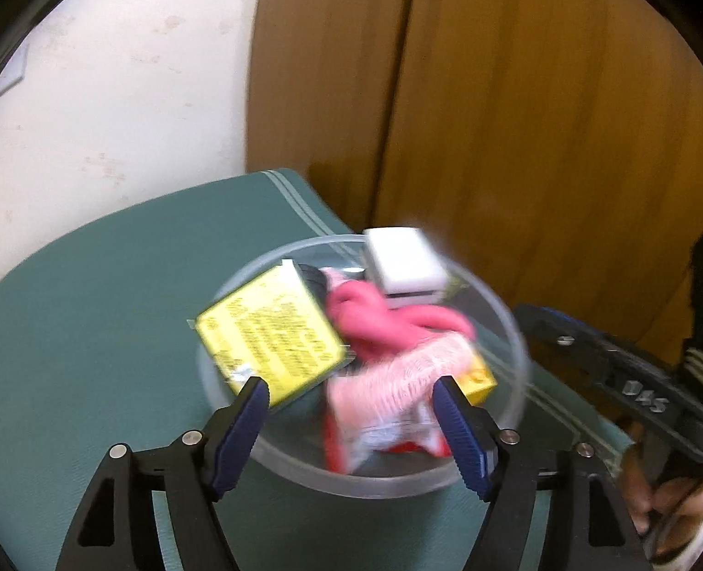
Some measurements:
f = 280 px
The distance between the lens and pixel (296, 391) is 4.8 in.
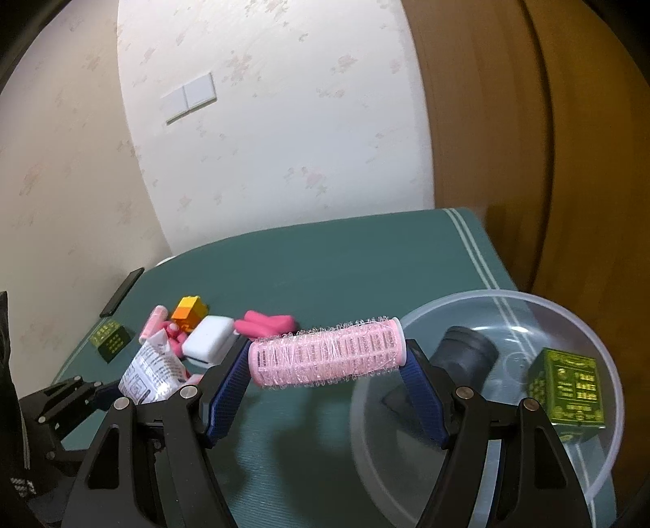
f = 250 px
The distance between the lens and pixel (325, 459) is 5.8 in.
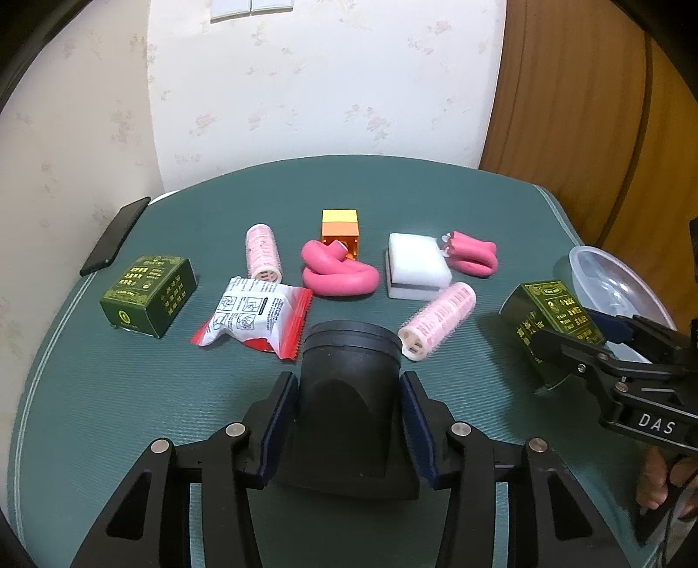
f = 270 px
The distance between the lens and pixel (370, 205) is 11.7 in.
